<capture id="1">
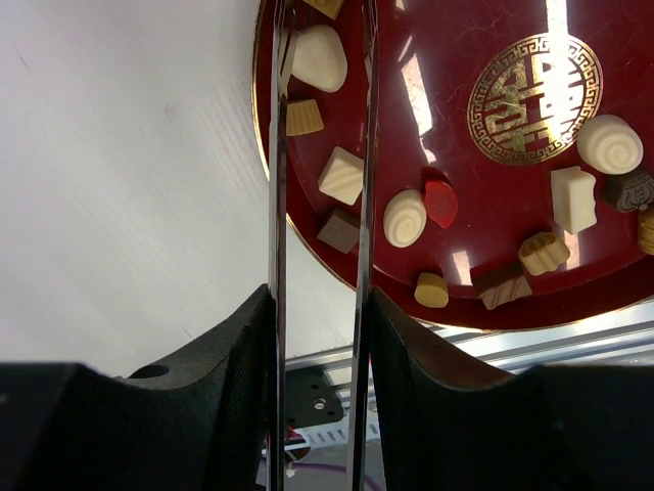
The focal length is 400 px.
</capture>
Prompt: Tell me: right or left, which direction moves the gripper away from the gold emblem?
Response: Left.

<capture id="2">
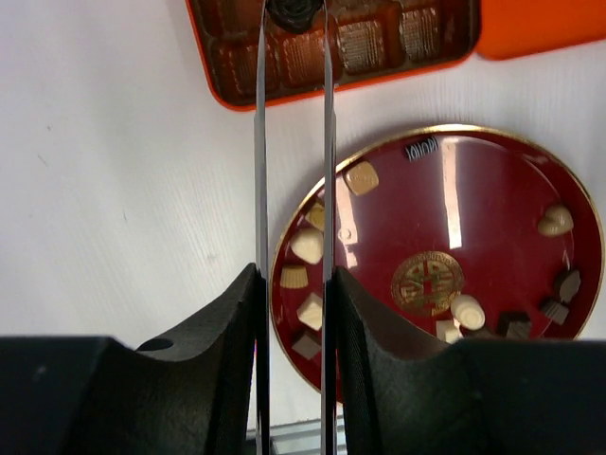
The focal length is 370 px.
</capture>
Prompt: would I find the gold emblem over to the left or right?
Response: Right.

